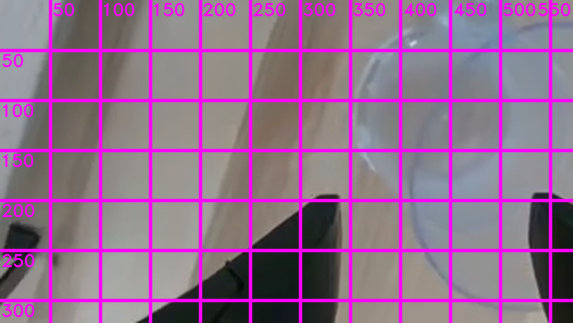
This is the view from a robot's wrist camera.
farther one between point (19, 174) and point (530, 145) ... Point (530, 145).
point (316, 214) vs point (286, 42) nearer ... Point (316, 214).
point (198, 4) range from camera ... 195 mm.
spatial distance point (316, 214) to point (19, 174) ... 104 mm.
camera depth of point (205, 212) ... 215 mm.
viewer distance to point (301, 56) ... 203 mm.
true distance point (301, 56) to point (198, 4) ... 39 mm.
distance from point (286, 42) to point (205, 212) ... 69 mm.
